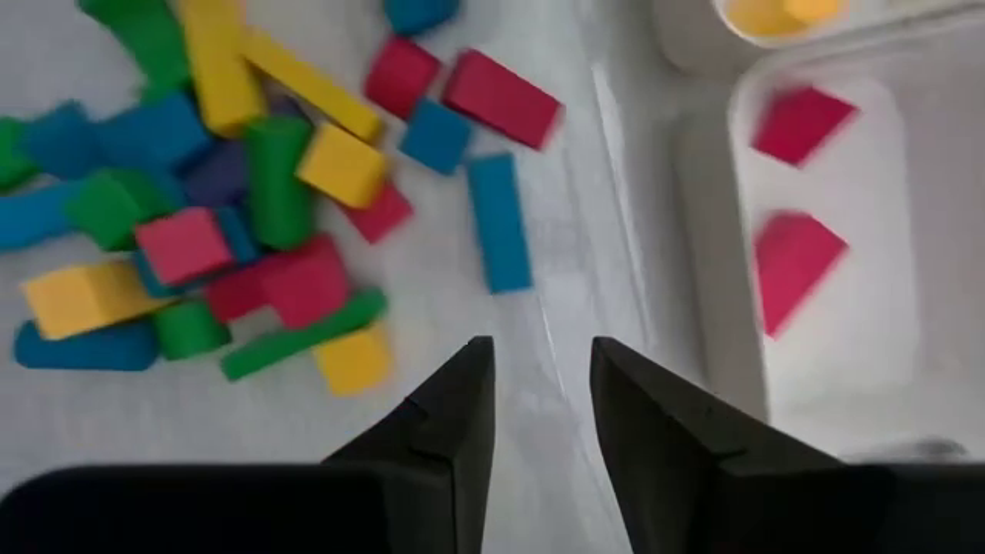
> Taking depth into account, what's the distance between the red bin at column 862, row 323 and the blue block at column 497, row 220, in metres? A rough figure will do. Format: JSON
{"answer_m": 0.22}
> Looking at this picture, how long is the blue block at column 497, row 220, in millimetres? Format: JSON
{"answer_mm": 74}
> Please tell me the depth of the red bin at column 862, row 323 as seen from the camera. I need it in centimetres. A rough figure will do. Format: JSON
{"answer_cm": 29}
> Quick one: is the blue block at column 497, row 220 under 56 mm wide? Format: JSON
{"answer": true}
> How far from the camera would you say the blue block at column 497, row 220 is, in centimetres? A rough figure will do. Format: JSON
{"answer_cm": 27}
